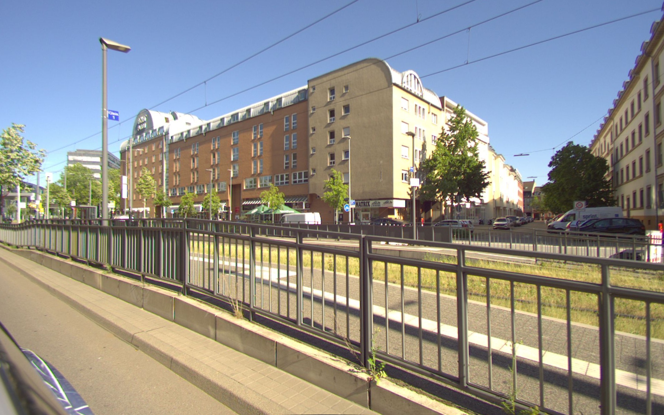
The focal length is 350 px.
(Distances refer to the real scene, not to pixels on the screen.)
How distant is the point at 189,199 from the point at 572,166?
5803 cm

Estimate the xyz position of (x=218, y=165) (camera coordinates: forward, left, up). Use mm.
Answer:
(62802, 19802, 7213)

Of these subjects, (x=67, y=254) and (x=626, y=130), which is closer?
(x=67, y=254)

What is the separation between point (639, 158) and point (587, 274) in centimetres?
3674

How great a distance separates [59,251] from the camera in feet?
29.0

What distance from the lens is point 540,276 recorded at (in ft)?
28.1

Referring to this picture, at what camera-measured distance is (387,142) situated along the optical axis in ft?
125

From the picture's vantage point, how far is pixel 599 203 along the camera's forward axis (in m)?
33.5

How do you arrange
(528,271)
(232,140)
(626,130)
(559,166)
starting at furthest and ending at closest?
(232,140)
(559,166)
(626,130)
(528,271)

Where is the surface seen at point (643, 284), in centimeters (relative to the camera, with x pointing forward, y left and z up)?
(745, -684, -165)

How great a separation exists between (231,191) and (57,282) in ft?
180

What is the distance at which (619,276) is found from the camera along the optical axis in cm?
816

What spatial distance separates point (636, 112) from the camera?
35728 mm

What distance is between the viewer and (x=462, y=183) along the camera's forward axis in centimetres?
3689

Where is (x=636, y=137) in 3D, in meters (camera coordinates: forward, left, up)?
(35.82, -32.16, 6.95)

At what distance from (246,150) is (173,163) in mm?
26876

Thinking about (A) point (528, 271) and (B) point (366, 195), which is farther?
(B) point (366, 195)

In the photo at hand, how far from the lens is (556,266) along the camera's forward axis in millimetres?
9165

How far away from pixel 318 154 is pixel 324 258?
109 ft

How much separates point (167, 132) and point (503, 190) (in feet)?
242

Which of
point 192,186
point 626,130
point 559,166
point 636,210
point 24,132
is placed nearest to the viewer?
point 24,132

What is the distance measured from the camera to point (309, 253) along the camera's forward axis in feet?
48.3

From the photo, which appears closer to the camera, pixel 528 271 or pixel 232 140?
pixel 528 271
